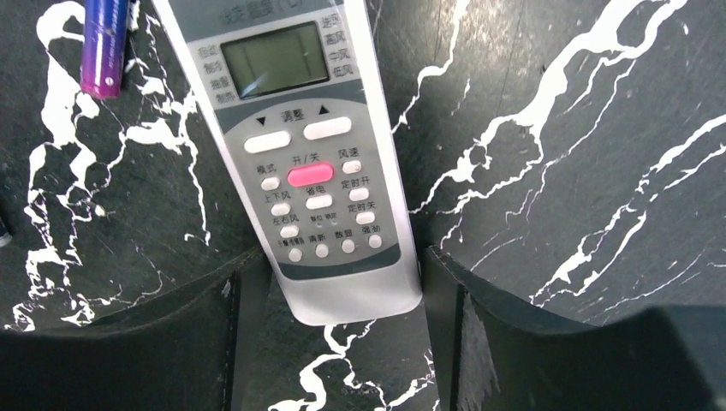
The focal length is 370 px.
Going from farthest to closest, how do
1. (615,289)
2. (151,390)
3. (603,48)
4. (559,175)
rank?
(615,289), (559,175), (603,48), (151,390)

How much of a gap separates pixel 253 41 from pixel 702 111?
14.2 cm

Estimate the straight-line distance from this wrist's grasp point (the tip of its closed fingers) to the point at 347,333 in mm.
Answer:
50

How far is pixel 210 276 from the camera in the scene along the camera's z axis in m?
0.11

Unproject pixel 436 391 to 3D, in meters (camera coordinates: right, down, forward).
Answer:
(0.039, 0.097, 0.197)

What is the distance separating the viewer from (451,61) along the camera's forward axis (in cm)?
11.5

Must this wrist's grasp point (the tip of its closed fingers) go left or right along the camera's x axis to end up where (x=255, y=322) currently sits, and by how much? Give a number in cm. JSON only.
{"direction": "left", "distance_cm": 2.9}

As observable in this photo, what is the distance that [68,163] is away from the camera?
0.14m

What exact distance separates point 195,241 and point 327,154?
0.08m

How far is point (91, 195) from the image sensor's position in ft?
0.47

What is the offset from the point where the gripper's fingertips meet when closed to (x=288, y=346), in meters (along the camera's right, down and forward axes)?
(-0.029, 0.050, 0.033)

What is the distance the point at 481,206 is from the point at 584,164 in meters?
0.04

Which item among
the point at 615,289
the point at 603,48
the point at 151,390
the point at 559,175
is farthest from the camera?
the point at 615,289

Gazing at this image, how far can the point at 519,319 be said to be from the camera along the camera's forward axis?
7.2cm

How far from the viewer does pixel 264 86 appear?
102mm

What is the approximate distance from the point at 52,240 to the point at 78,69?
7.8 centimetres

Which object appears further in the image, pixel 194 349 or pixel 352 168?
pixel 352 168

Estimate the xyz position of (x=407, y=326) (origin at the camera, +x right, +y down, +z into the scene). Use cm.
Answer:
(2.1, 5.5, 17.3)

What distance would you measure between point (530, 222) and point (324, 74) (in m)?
0.10

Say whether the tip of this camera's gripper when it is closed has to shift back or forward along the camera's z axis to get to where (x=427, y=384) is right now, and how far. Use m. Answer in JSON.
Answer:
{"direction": "forward", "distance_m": 0.045}

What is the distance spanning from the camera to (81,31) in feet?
0.37

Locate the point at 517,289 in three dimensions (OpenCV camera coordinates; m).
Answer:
(0.067, 0.035, 0.160)

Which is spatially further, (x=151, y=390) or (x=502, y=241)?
(x=502, y=241)

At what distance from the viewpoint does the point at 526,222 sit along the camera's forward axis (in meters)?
0.14

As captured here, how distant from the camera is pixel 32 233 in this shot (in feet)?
0.50

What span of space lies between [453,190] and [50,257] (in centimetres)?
17.3

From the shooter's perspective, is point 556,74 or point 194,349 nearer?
point 194,349
